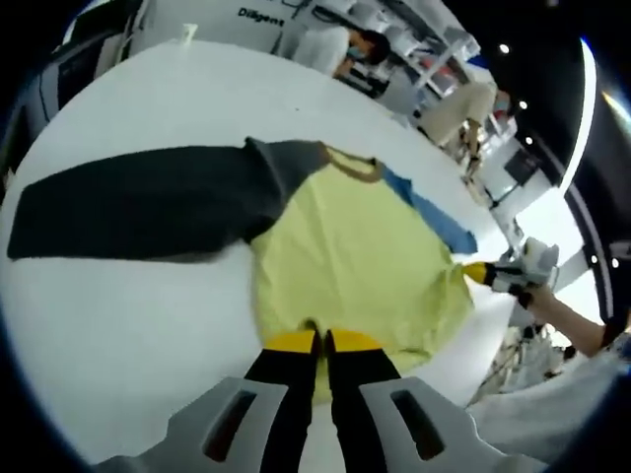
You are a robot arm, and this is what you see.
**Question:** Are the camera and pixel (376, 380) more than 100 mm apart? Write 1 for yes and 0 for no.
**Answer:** 0

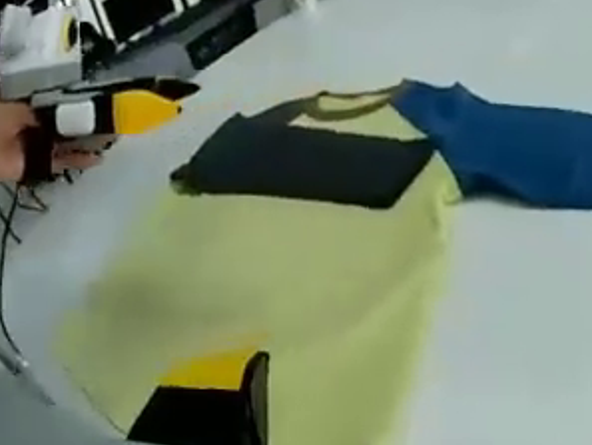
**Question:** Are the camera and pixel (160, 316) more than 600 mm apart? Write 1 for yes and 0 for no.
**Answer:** 0

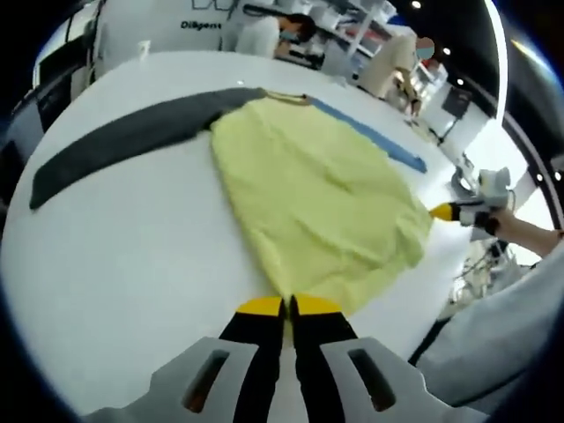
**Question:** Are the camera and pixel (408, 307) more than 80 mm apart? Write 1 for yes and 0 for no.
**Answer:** 1

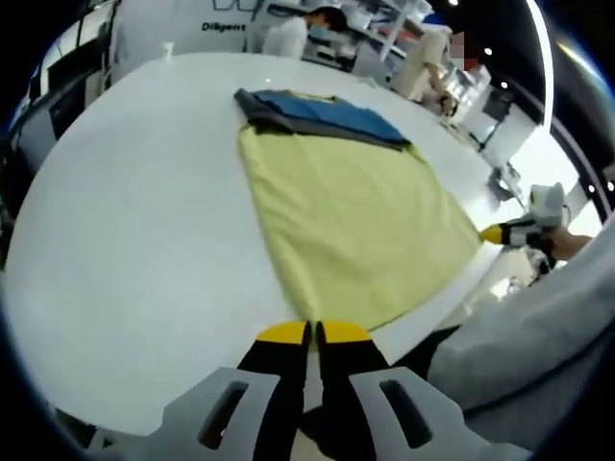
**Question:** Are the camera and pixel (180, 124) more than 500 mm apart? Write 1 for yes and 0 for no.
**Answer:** 0

